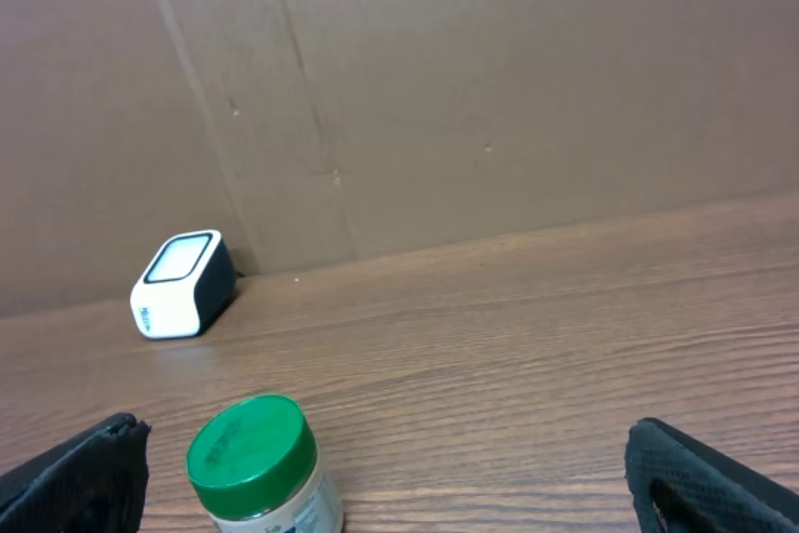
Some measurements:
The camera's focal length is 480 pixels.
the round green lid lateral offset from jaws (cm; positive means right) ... -7.7
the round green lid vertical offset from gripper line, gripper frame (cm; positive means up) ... -12.1
